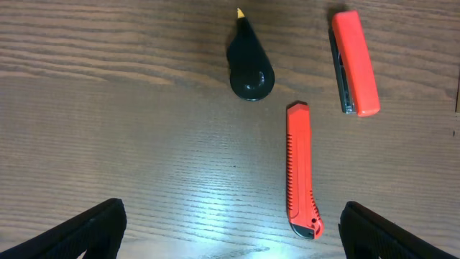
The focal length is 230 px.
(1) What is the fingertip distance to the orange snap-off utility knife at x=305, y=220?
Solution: 7.4 inches
